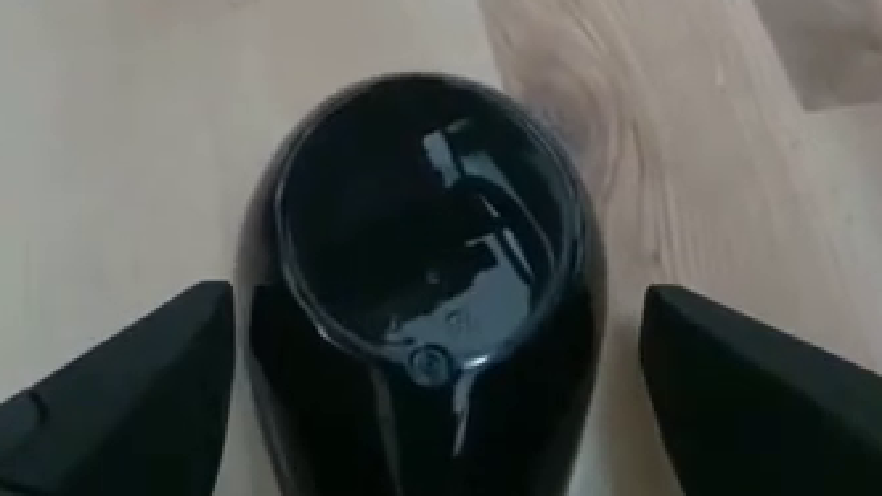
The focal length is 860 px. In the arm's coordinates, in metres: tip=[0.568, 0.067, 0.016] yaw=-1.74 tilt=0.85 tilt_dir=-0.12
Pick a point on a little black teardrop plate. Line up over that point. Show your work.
Little black teardrop plate: pixel (425, 287)
Going straight down, the gripper lands at: (442, 314)
Gap right in the image ~ -0.002 m
Gap up in the image ~ -0.001 m
Image right, in the arm's axes = (cos(yaw), sin(yaw)) = (cos(-1.74), sin(-1.74)) = (-0.168, -0.986)
Image up, in the arm's axes = (-sin(yaw), cos(yaw)) = (0.986, -0.168)
Move = gap right * image right + gap up * image up = -0.002 * (-0.168, -0.986) + (-0.001) * (0.986, -0.168) = (-0.001, 0.002) m
Goal = tip + move = (0.568, 0.067) + (-0.001, 0.002) = (0.567, 0.069) m
Distance to move = sqrt((-0.001)**2 + 0.002**2) = 0.002 m
Lined up before the move (within 0.02 m)? 0.002 < 0.02, so yes
